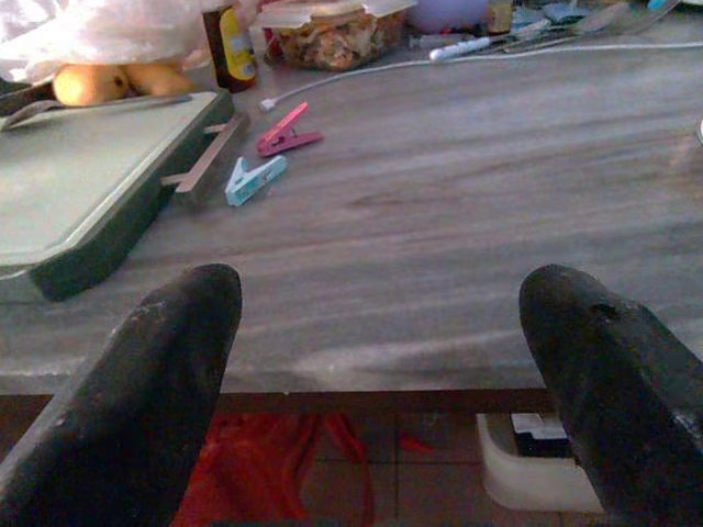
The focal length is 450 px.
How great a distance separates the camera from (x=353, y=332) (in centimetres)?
17.8

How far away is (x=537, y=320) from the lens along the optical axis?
0.308 feet

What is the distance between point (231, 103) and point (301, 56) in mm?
127

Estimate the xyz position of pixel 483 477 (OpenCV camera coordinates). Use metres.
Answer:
(0.225, 0.378, 0.783)

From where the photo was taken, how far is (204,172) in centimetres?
28.5

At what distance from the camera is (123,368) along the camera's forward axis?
63 mm

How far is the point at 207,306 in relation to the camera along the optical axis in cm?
8.4

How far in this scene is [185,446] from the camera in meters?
0.072

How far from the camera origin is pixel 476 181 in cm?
25.7

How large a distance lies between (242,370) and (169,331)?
4.24 inches

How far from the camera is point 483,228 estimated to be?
22.0 cm

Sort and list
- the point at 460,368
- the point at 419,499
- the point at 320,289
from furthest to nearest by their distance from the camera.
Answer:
the point at 419,499 → the point at 320,289 → the point at 460,368

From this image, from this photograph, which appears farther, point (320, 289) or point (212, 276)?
point (320, 289)

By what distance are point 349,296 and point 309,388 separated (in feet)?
0.140

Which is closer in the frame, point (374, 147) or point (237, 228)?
point (237, 228)

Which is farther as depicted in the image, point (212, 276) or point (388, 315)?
point (388, 315)

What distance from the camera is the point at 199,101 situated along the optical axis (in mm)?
402

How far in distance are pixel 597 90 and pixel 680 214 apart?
0.174 m

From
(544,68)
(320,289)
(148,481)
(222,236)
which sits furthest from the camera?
(544,68)

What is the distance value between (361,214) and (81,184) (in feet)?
0.595

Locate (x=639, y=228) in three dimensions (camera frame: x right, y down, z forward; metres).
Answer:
(0.129, -0.014, 0.203)

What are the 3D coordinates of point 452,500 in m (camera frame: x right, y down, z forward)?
(0.168, 0.413, 0.774)

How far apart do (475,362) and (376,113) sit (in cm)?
26.0
